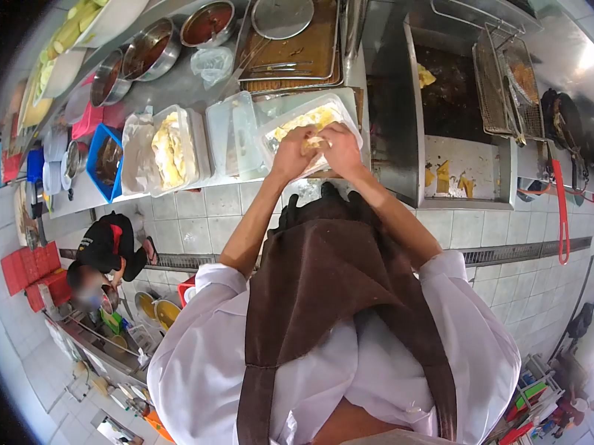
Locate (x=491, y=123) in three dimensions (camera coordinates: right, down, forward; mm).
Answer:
(514, -282, 406)

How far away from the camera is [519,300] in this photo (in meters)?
1.301

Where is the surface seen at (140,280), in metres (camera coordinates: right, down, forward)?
(-1.791, 0.619, 2.081)

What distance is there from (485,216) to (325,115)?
1577 millimetres

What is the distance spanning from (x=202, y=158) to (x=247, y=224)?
318 millimetres

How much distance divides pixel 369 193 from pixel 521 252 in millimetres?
2159

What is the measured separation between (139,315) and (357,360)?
2.646 metres

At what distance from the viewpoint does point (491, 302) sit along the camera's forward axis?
1.358 metres

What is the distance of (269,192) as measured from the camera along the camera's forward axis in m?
0.480

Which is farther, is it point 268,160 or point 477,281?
point 477,281

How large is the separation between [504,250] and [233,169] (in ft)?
6.817

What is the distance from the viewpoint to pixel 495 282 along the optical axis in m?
1.345

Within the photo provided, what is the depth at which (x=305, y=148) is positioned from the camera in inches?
19.84

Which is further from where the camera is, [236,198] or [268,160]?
[236,198]

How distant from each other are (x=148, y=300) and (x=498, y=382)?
8.320ft

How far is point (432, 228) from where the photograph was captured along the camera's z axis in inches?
56.10

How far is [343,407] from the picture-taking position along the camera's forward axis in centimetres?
12.9

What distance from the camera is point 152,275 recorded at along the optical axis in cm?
202.8

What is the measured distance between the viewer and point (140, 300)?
1953mm

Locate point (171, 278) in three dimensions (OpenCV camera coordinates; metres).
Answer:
(-1.277, 0.540, 1.996)
